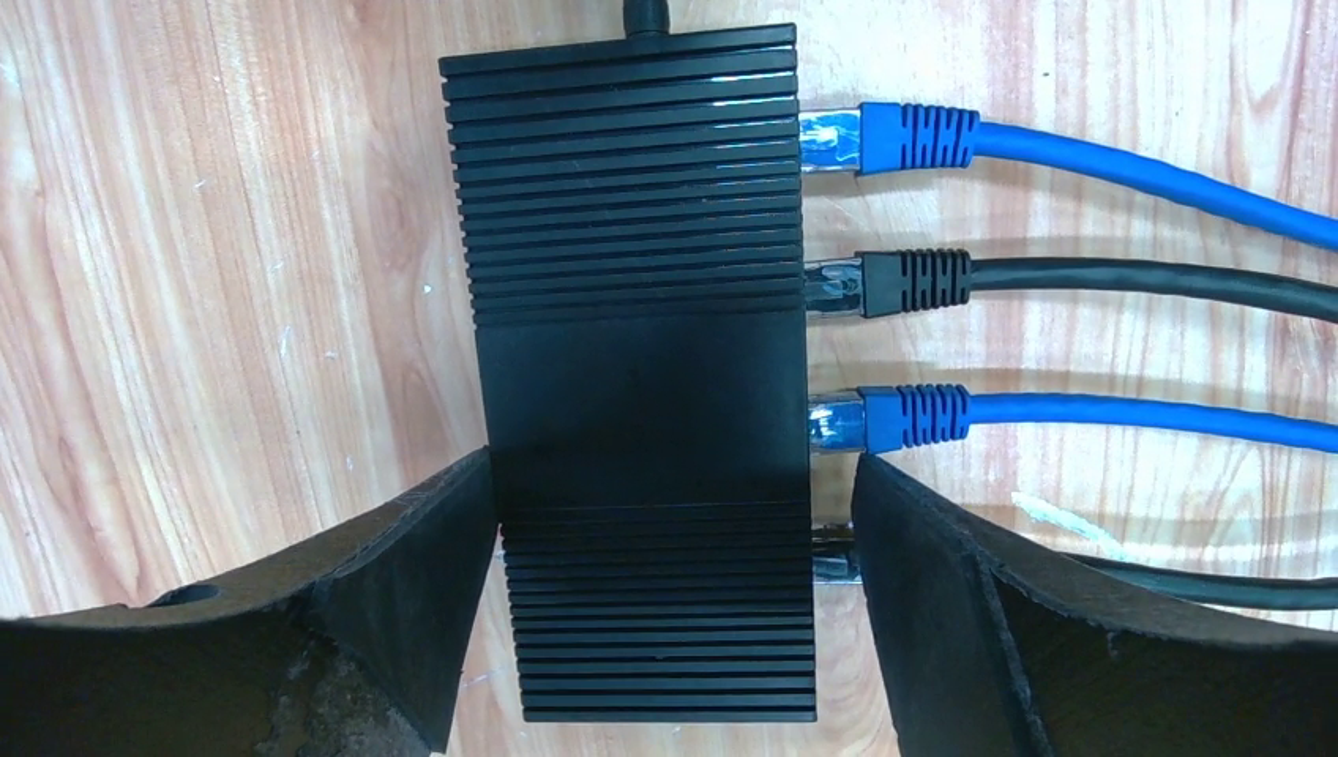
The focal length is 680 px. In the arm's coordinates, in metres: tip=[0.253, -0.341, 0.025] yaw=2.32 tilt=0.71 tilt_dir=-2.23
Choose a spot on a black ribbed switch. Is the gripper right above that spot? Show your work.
Black ribbed switch: pixel (625, 137)
Where the gripper would land: (675, 464)
Error right in the image ≈ -0.008 m
Error up in the image ≈ 0.066 m
Image right, in the arm's axes = (cos(yaw), sin(yaw)) = (cos(2.32), sin(2.32)) = (-0.681, 0.732)
Image up, in the arm's axes = (-sin(yaw), cos(yaw)) = (-0.732, -0.681)
Move = error right × image right + error up × image up = -0.008 × (-0.681, 0.732) + 0.066 × (-0.732, -0.681) = (-0.043, -0.051) m
Target = tip + move = (0.253, -0.341) + (-0.043, -0.051) = (0.210, -0.392) m
Distance to move = √((-0.043)² + (-0.051)²) = 0.067 m
Lined up (within 0.02 m)? 0.067 ≥ 0.02, so no
